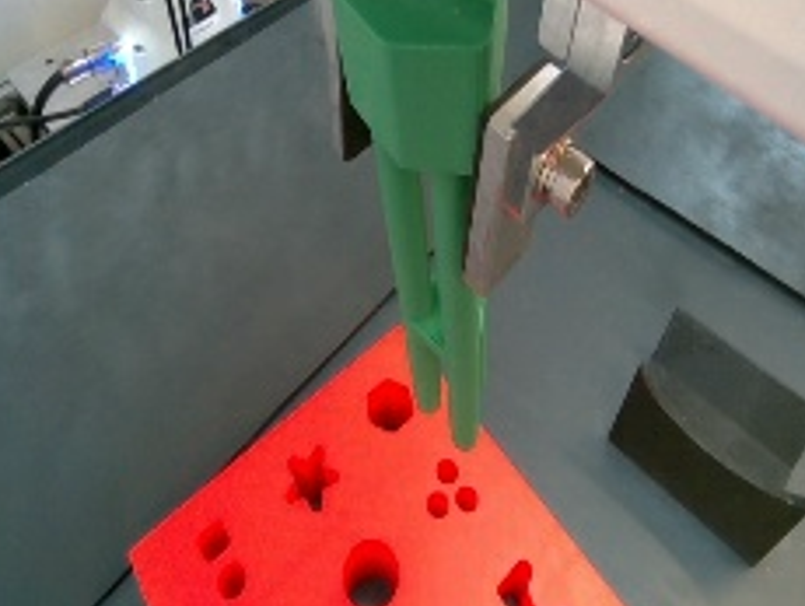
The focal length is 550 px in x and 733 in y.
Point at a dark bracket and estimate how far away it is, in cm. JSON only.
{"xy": [694, 390], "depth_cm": 46.3}
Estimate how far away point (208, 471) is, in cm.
42.7
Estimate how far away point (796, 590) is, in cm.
39.0
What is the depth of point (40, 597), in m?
0.36
